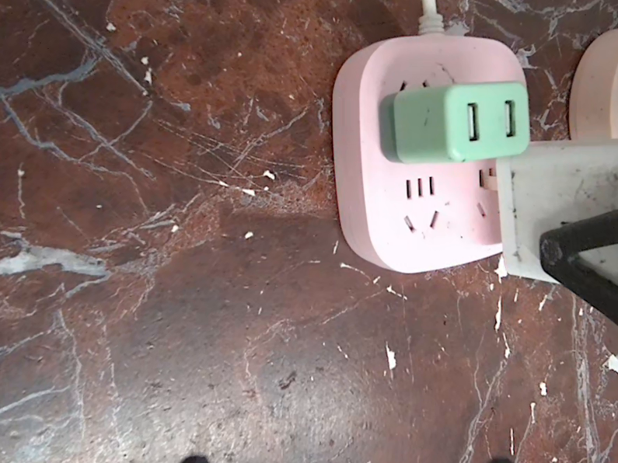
**Question:** A list of the two items meant to run from left to right was accidentally written right to left. Which item heads that mistaken list, the green plug near (459, 121) or the white adapter near (562, 182)?
**Answer:** the white adapter

**Question:** If someone named the wrong side of the white adapter near (562, 182) for the green plug near (459, 121) from the camera's view, which side would the error say: left or right?
**Answer:** right

**Question:** If the pink power strip near (417, 215) gets towed away from the middle of the image, which side goes first, left or right?
**Answer:** right

